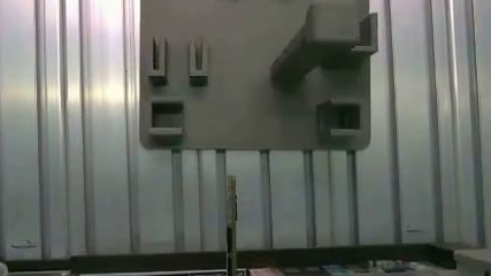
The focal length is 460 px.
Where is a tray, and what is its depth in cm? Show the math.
Location: (248, 53)
Endpoints: (140, 25), (377, 25)
Size in the image = 377 - 140 = 237 px
Actual size ≈ 20.3 cm
Depth = focal length * actual size / size in the image = 460 * 20.3 / 237 = 39.4 cm
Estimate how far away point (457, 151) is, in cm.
41.9
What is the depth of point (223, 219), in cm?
41.0
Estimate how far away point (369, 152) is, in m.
0.417
